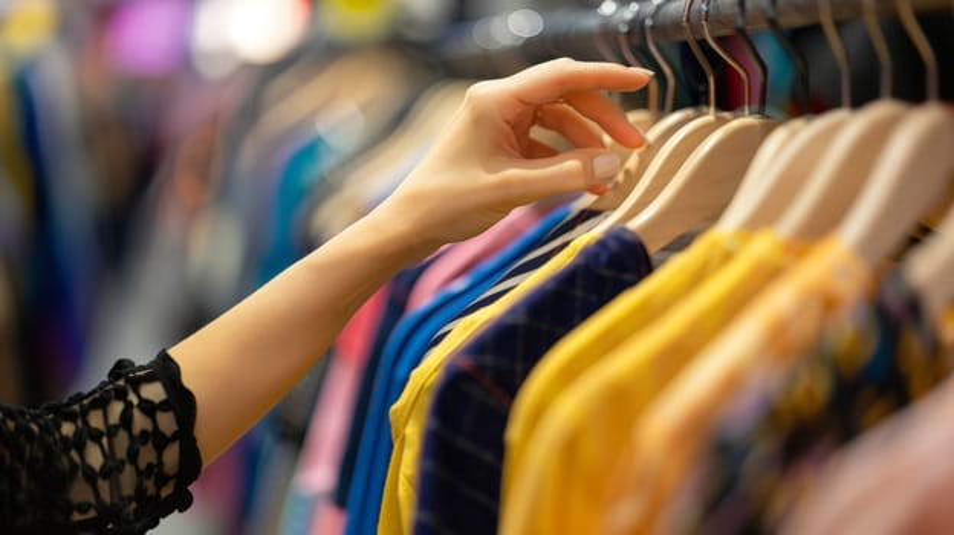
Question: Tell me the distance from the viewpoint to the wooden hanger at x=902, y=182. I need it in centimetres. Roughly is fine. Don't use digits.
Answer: One hundred forty-five centimetres.

